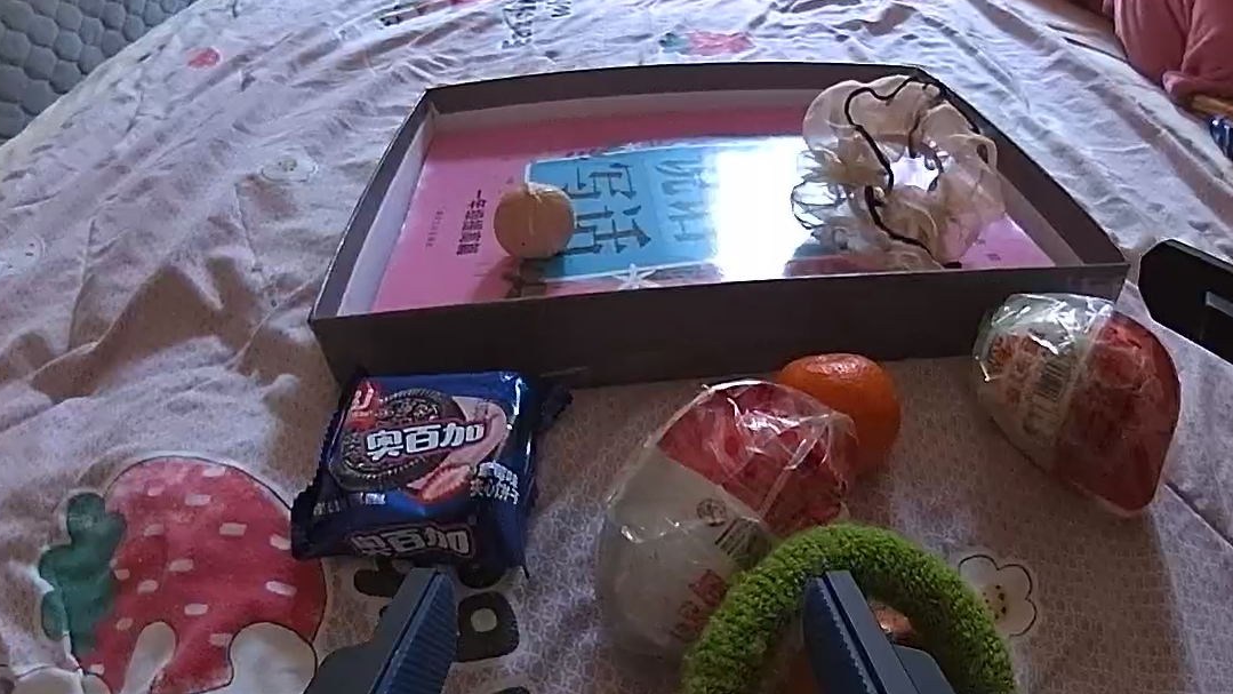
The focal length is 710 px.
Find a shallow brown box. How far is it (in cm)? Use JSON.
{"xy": [632, 335], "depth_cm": 22.5}
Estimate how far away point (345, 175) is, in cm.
35.2
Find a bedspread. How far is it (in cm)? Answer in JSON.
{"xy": [91, 325], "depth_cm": 26.7}
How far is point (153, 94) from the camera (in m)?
0.47
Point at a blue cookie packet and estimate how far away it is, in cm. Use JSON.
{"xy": [429, 460], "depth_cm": 18.4}
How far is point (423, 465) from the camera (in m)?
0.18
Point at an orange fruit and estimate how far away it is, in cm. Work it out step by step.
Position in the image: (848, 382)
Endpoints: (812, 355), (893, 446)
Apparent size = sqrt((893 - 812)^2 + (446 - 355)^2) = 122 px
Real size: about 3.5 cm
Depth = focal length * real size / apparent size = 710 * 3.5 / 122 = 20.4 cm
